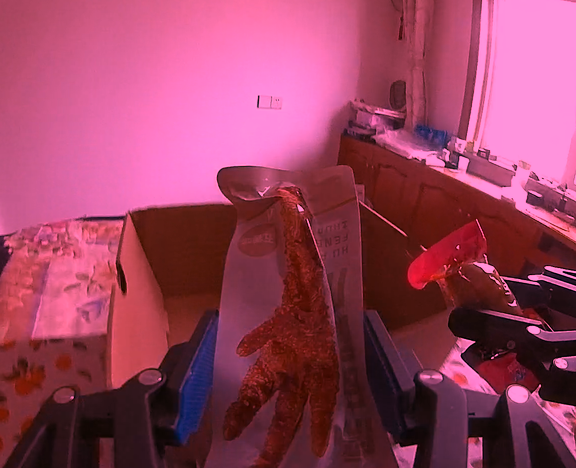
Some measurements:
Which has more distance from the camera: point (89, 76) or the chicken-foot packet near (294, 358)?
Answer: point (89, 76)
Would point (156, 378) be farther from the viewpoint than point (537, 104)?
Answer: Nope
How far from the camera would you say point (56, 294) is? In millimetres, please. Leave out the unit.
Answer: 636
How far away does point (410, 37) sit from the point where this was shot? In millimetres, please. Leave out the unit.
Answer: 1672
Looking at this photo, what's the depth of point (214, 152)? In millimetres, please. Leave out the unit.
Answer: 1868
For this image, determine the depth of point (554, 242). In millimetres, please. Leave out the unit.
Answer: 910
